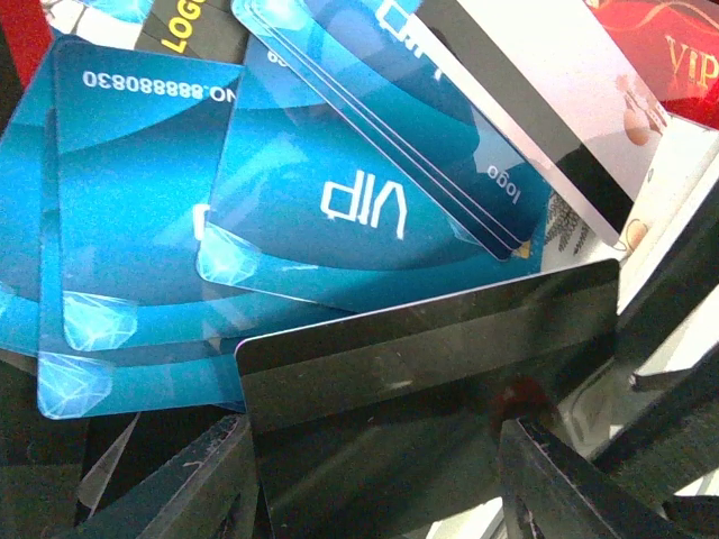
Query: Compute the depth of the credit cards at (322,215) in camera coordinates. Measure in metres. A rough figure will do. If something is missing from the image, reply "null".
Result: 0.10 m
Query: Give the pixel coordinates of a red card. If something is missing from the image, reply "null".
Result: (682,56)
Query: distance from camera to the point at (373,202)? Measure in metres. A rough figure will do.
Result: 0.11 m
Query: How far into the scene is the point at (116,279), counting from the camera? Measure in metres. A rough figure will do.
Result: 0.09 m
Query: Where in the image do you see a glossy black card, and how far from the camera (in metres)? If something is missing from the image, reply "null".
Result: (434,370), 0.10 m
